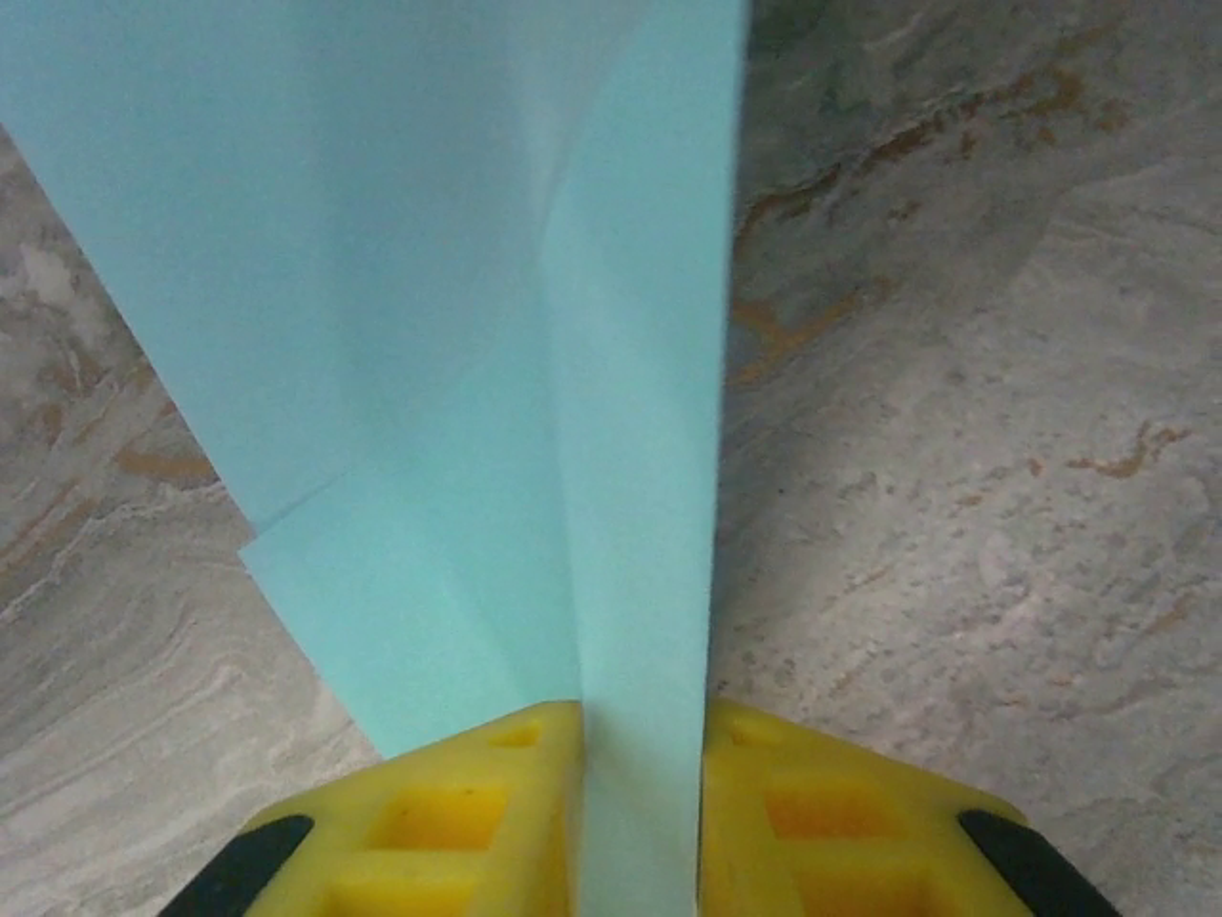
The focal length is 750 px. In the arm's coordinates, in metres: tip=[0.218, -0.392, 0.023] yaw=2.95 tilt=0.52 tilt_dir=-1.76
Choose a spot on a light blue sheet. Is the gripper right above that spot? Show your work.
Light blue sheet: pixel (409, 243)
Spot straight below the gripper: (631, 741)
Error right in the image ≈ -0.030 m
Error up in the image ≈ 0.065 m
Image right, in the arm's axes = (cos(yaw), sin(yaw)) = (cos(2.95), sin(2.95)) = (-0.982, 0.190)
Image up, in the arm's axes = (-sin(yaw), cos(yaw)) = (-0.190, -0.982)
Move = error right · image right + error up · image up = -0.030 · (-0.982, 0.190) + 0.065 · (-0.190, -0.982) = (0.017, -0.070) m
New position = tip + move = (0.218, -0.392) + (0.017, -0.070) = (0.235, -0.462) m
Length of the move = √(0.017² + (-0.070)²) = 0.072 m
Lined up (within 0.02 m)? 0.072 ≥ 0.02, so no
